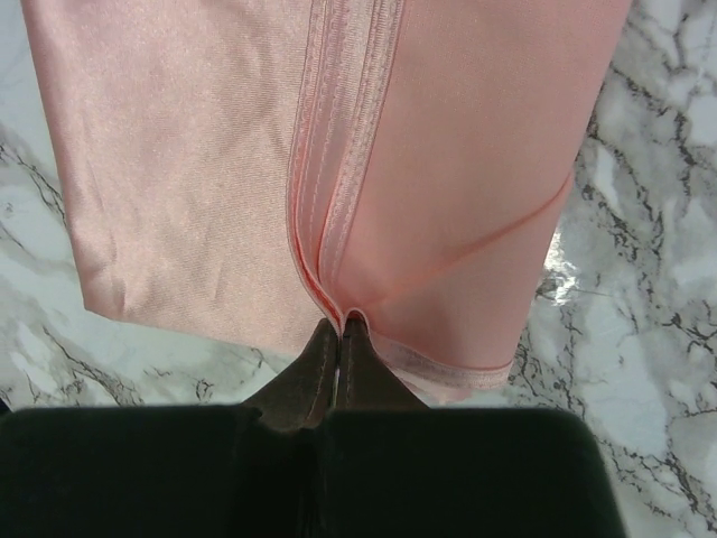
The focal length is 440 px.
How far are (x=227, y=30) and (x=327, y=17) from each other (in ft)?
0.104

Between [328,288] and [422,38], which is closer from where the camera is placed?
[422,38]

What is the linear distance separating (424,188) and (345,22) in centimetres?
5.0

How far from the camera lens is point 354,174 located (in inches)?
5.21

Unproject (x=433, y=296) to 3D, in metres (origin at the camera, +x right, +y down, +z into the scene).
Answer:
(0.023, 0.008, 0.141)

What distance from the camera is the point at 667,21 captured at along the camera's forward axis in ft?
0.363

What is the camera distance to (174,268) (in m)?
0.164

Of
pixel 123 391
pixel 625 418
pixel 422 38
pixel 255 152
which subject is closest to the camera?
pixel 422 38

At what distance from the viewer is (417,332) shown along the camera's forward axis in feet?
0.476

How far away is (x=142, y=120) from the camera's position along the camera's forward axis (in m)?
0.144

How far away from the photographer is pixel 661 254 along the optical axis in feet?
0.444

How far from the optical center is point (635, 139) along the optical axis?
123mm

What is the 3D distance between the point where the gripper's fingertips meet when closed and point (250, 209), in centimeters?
5.2

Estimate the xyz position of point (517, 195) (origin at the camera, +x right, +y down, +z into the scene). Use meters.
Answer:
(0.045, -0.022, 0.128)

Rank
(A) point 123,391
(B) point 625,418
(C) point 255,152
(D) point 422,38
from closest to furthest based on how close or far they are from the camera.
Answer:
1. (D) point 422,38
2. (C) point 255,152
3. (B) point 625,418
4. (A) point 123,391

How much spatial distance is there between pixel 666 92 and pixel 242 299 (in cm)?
14.7

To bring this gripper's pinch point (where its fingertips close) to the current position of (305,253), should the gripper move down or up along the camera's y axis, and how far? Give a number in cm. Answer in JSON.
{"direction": "up", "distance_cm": 2.5}

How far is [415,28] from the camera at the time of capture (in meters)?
0.116

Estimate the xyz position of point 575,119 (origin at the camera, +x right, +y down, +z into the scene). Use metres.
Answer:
(0.059, -0.042, 0.121)

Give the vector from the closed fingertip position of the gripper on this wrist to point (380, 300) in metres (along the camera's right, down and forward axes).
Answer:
(0.012, -0.010, -0.005)

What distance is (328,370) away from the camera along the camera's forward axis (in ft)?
0.324

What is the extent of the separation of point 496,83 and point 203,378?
0.165 meters

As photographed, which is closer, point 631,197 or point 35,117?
point 631,197

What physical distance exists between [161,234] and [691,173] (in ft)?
0.563

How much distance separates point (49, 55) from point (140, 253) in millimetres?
69

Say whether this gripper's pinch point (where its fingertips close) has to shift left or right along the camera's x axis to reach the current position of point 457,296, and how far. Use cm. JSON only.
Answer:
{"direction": "right", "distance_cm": 3.7}

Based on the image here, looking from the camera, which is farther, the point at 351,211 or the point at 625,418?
the point at 625,418
